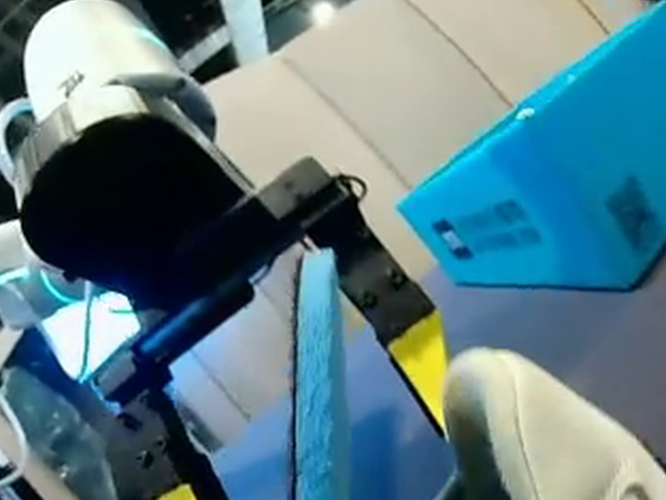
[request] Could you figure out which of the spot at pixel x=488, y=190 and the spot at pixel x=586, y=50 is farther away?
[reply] The spot at pixel x=586, y=50
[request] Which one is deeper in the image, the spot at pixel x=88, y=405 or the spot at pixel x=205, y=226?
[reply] The spot at pixel x=88, y=405
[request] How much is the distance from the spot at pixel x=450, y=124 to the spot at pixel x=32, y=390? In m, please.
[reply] 2.70 m
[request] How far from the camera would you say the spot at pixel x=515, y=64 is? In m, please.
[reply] 2.22 m
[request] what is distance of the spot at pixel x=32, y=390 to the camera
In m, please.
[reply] 2.02 m
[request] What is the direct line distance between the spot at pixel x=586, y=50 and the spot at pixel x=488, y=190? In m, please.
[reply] 2.39 m
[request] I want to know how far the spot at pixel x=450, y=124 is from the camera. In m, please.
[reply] 2.26 m
